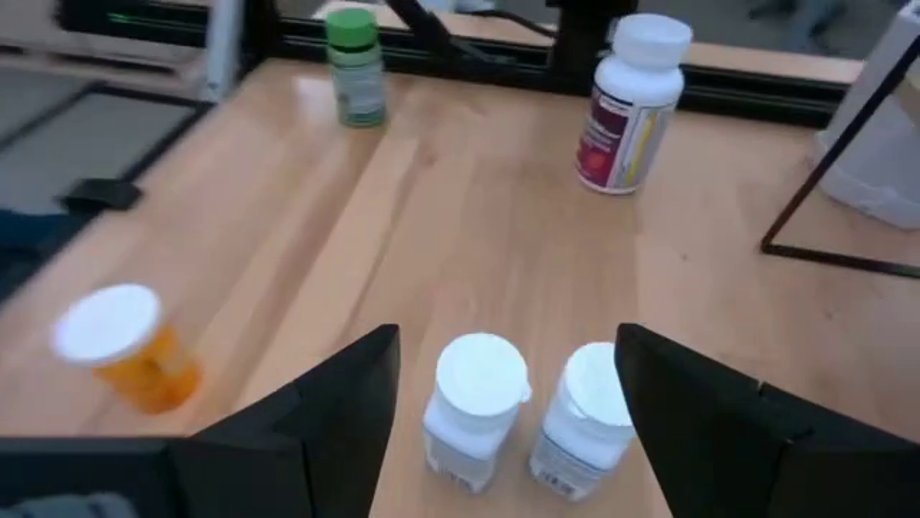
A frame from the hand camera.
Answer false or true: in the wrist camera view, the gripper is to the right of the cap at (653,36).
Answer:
false
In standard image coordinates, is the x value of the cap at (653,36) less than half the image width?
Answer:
no
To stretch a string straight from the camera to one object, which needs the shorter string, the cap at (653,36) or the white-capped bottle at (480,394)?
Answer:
the white-capped bottle
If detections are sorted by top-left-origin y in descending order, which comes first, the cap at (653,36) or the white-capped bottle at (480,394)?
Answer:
the white-capped bottle
